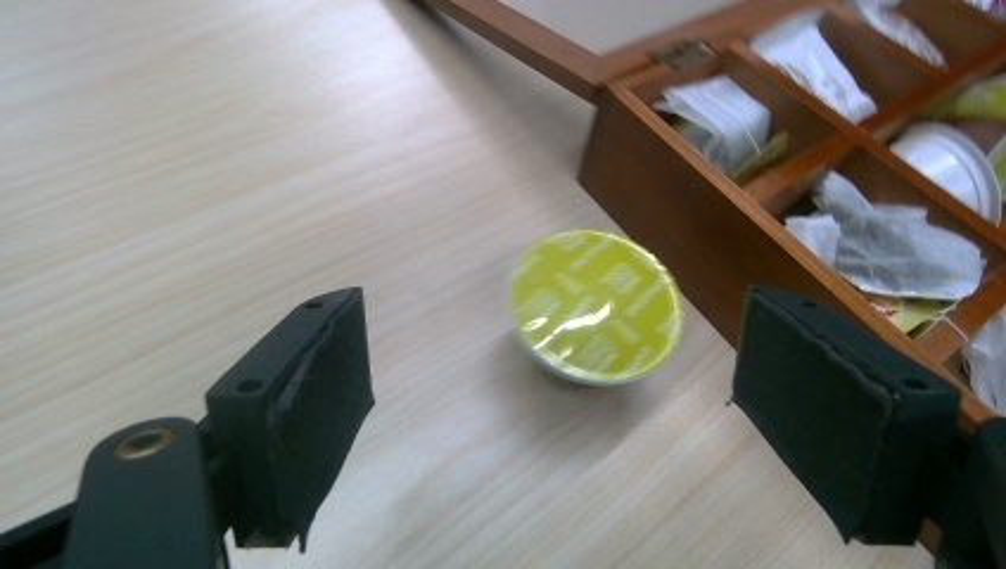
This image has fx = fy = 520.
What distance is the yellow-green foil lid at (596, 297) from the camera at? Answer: 6.3 in
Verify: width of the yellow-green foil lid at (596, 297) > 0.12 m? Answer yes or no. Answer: no
